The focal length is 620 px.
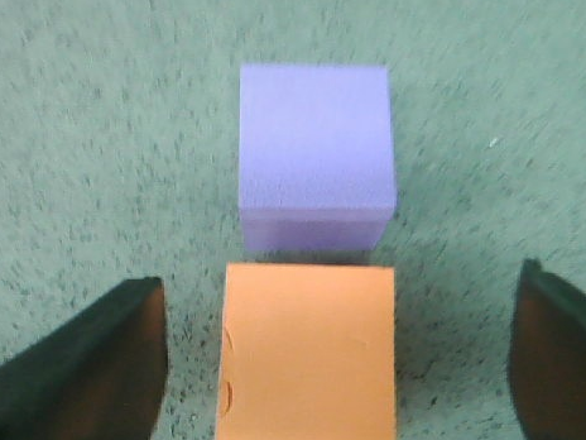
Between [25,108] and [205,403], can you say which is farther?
[25,108]

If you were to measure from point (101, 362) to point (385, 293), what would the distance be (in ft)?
0.489

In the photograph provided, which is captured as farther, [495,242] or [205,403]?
[495,242]

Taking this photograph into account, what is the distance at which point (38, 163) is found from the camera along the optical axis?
0.987 ft

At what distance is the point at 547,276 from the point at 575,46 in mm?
269

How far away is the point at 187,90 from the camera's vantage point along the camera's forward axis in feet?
1.030

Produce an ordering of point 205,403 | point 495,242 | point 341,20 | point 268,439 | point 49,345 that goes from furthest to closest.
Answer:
point 341,20
point 495,242
point 205,403
point 268,439
point 49,345

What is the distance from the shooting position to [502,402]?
0.890 feet

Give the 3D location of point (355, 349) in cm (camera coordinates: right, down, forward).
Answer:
(2.2, 4.5, 22.0)

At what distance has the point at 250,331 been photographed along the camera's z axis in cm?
22.2

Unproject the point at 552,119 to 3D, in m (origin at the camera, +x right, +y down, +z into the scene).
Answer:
(0.135, -0.052, 0.312)

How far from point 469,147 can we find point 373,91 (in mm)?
83

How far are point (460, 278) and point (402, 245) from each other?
3.1 cm

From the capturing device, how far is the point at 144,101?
31.2cm

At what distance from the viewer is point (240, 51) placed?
321mm

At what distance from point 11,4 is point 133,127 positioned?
9.6cm

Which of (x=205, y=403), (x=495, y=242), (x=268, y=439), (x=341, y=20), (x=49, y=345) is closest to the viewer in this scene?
(x=49, y=345)

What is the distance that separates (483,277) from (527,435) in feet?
0.618

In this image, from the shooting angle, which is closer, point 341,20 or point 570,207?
point 570,207

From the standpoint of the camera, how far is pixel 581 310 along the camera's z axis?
0.091 metres

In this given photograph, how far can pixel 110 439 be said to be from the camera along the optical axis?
0.093 meters

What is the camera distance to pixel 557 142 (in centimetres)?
30.9

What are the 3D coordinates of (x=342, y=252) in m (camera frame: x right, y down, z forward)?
(0.023, 0.015, 0.289)
